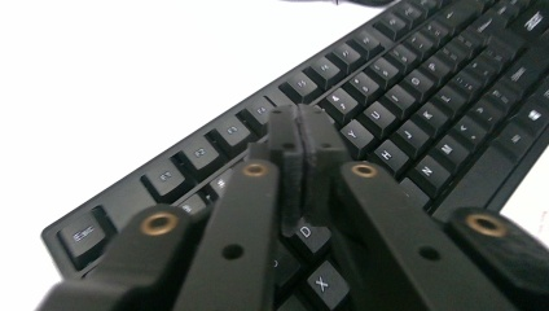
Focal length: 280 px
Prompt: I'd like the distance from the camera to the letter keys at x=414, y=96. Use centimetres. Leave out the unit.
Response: 15.9

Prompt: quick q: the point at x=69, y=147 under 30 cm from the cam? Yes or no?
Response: Yes

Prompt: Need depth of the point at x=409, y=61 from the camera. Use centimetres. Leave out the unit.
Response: 16.7

